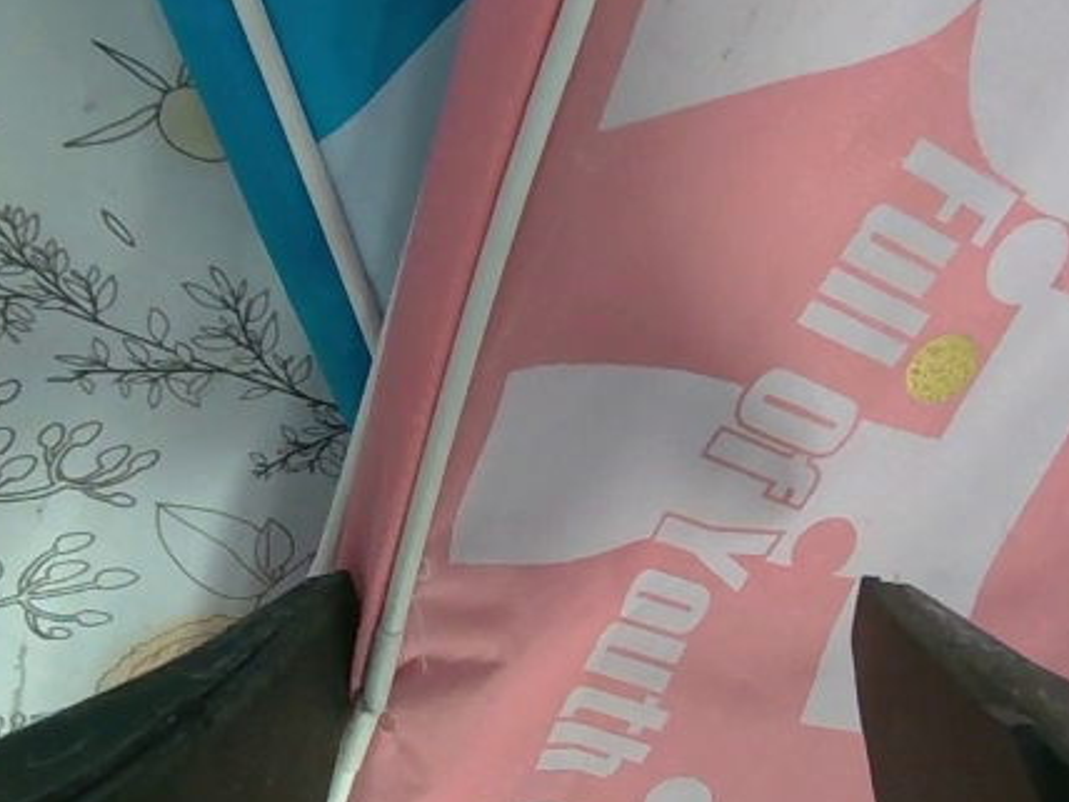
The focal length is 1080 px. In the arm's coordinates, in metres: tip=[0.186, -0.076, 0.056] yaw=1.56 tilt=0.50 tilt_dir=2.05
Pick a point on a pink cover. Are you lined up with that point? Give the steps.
Pink cover: pixel (1050, 141)
Going straight down, the gripper lands at: (594, 569)
Gap right in the image ≈ 0.066 m
Gap up in the image ≈ 0.054 m
Image right, in the arm's axes = (cos(yaw), sin(yaw)) = (cos(1.56), sin(1.56)) = (0.011, 1.000)
Image up, in the arm's axes = (-sin(yaw), cos(yaw)) = (-1.000, 0.011)
Move = gap right * image right + gap up * image up = 0.066 * (0.011, 1.000) + 0.054 * (-1.000, 0.011) = (-0.053, 0.067) m
New position = tip + move = (0.186, -0.076) + (-0.053, 0.067) = (0.133, -0.009) m
Length of the move = sqrt((-0.053)^2 + 0.067^2) = 0.085 m
Lined up (within 0.02 m)? 0.085 >= 0.02, so no
